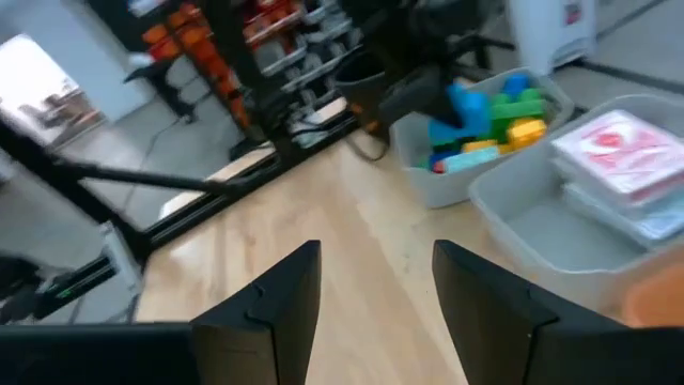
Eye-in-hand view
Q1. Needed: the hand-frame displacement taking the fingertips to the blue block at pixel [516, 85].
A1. Estimate: 21.6 cm right, 3.3 cm up and 37.7 cm forward.

